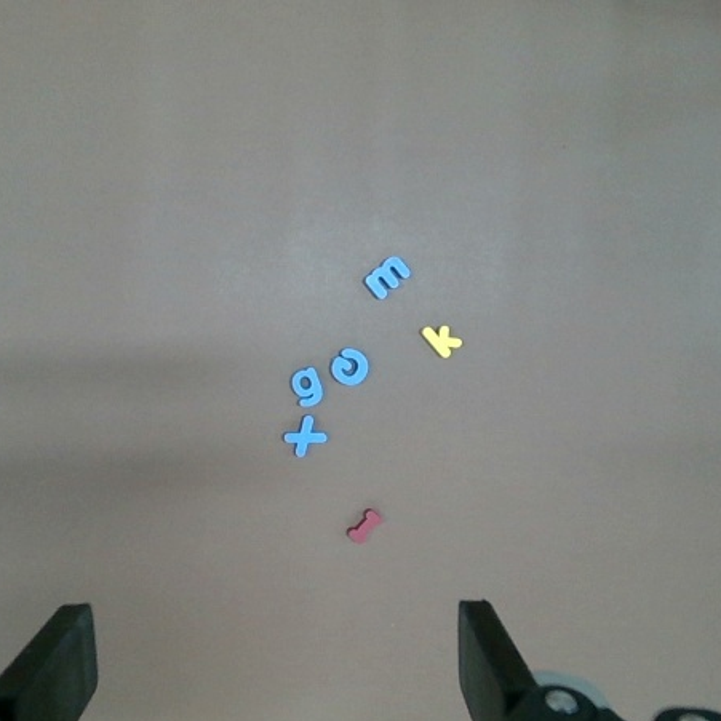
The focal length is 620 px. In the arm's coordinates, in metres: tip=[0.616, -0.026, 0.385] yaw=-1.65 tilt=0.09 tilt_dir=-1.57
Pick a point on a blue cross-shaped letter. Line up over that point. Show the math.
Blue cross-shaped letter: at (302, 438)
Going straight down, the gripper lands at: (262, 406)
Error right in the picture ≈ 0.035 m
Error up in the picture ≈ -0.029 m
Picture right, in the arm's axes = (cos(yaw), sin(yaw)) = (cos(-1.65), sin(-1.65)) = (-0.079, -0.997)
Picture up, in the arm's axes = (-sin(yaw), cos(yaw)) = (0.997, -0.079)
Move = error right * picture right + error up * picture up = 0.035 * (-0.079, -0.997) + (-0.029) * (0.997, -0.079) = (-0.032, -0.033) m
Target = tip + move = (0.616, -0.026) + (-0.032, -0.033) = (0.584, -0.059) m
Distance to move = sqrt((-0.032)^2 + (-0.033)^2) = 0.046 m
Lined up to begin with (within 0.02 m)? 0.046 >= 0.02, so no
